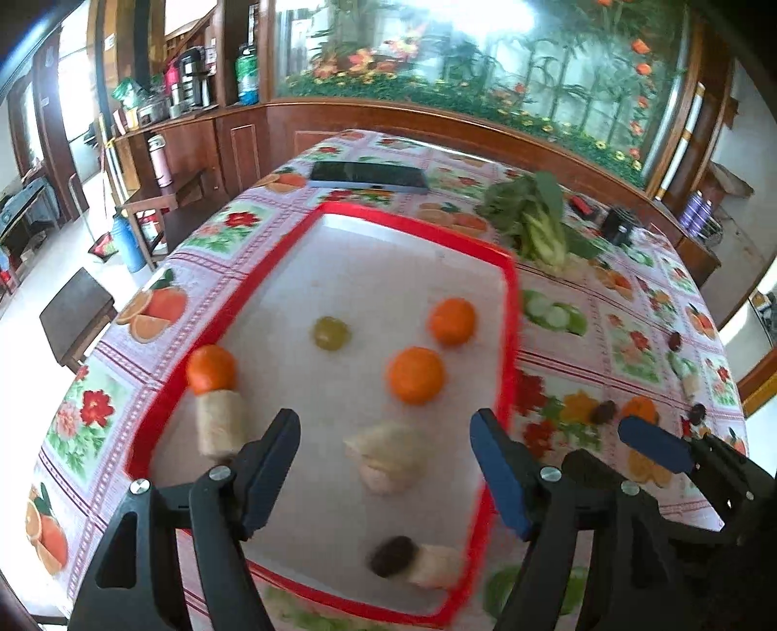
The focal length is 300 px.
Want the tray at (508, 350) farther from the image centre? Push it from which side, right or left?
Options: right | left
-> left
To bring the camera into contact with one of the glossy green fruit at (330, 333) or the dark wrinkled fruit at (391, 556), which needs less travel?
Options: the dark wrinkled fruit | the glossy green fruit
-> the dark wrinkled fruit
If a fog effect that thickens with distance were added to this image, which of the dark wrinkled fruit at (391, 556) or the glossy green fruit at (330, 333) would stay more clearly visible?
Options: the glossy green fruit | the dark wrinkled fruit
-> the dark wrinkled fruit
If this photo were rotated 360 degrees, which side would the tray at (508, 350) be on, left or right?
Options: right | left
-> right
